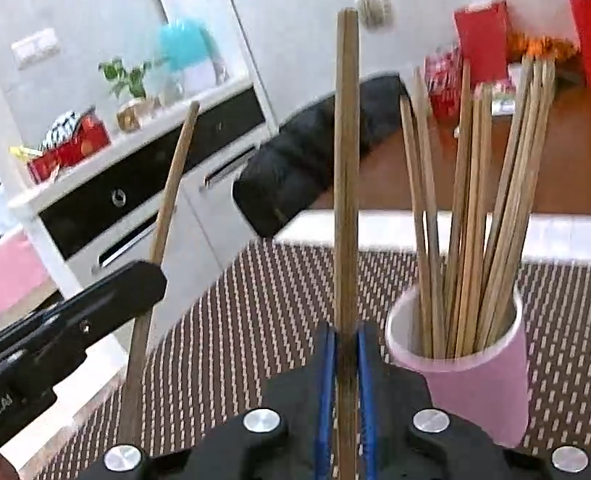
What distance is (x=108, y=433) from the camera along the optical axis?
1.301 ft

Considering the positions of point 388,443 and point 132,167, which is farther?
point 132,167

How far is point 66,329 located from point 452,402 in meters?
0.191

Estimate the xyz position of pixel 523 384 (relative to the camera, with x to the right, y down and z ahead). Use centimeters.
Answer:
(13.3, 8.8, 23.1)

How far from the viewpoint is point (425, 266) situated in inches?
10.25

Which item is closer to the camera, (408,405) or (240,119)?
(408,405)

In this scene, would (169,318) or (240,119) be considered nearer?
(169,318)

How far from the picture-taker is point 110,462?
68 millimetres

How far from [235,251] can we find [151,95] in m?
0.593

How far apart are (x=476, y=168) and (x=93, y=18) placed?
1542 millimetres

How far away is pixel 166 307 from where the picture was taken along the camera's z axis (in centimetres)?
128.3

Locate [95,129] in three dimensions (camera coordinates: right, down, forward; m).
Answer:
(-0.581, -0.310, 1.171)

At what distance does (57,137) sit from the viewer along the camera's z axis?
43.74 inches

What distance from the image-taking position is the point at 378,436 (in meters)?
0.071

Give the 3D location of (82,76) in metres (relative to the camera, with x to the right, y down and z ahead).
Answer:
(-0.731, -0.537, 1.317)

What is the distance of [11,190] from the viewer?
1268 mm

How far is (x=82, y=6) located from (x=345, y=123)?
1576mm

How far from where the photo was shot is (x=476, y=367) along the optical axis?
20.3 centimetres

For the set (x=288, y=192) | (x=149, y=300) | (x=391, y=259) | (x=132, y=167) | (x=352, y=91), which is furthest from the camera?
(x=132, y=167)

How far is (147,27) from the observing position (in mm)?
1485

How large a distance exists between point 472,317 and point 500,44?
84.9 cm

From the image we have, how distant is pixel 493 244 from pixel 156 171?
1151mm

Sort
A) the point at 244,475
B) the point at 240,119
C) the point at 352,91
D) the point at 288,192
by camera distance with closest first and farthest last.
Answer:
the point at 244,475 < the point at 352,91 < the point at 288,192 < the point at 240,119
